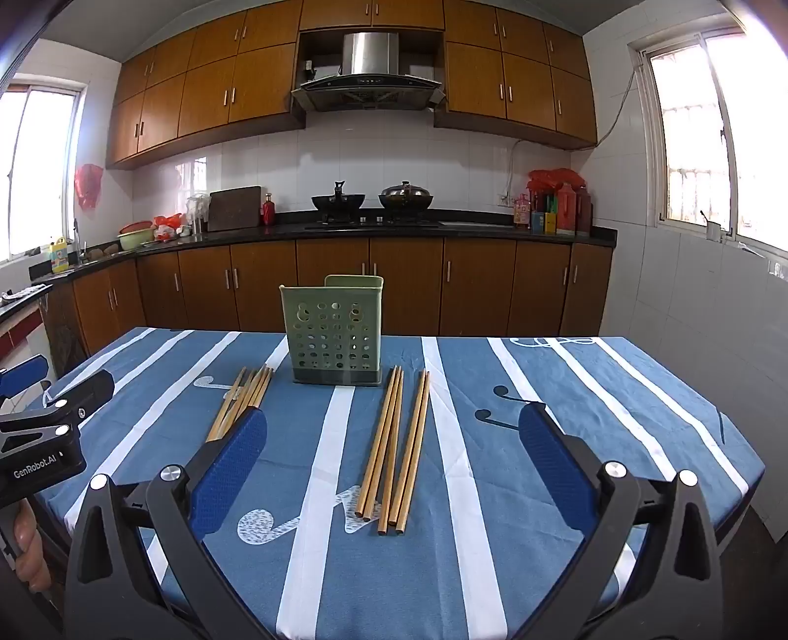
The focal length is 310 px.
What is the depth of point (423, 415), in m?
0.354
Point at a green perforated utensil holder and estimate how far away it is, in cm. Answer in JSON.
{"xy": [332, 323], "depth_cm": 38.8}
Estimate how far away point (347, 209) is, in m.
1.632
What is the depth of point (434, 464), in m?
0.282
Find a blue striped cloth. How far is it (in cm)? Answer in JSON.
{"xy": [485, 543], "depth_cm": 19.2}
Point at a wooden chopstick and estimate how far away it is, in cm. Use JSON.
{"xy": [425, 392], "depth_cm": 40.0}
